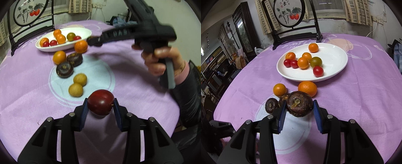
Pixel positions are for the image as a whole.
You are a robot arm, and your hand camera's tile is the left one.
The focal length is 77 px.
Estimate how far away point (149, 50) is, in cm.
11.6
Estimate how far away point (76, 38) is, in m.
0.242
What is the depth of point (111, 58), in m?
0.228
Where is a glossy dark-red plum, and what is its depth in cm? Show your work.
Position in the image: (100, 102)
Edge pixels: (88, 97), (112, 106)
Size in pixels = sqrt((112 - 88)^2 + (106 - 97)^2) = 26 px
Physical size: about 3.7 cm
Distance = focal length * physical size / size in pixels = 77 * 3.7 / 26 = 11.0 cm
